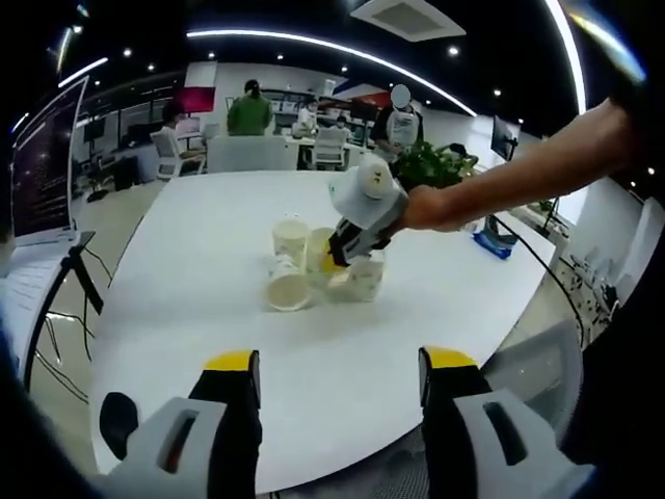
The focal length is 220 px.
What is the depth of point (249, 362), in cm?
8.8
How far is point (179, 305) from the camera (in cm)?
30.6
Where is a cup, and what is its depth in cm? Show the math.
Location: (287, 291)
Edges: (268, 282), (307, 282)
Size in pixels = 307 - 268 = 39 px
Actual size ~ 6.2 cm
Depth = focal length * actual size / size in pixels = 220 * 6.2 / 39 = 35.0 cm
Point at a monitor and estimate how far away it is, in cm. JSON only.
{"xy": [504, 142], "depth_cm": 150.0}
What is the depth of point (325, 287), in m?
0.422
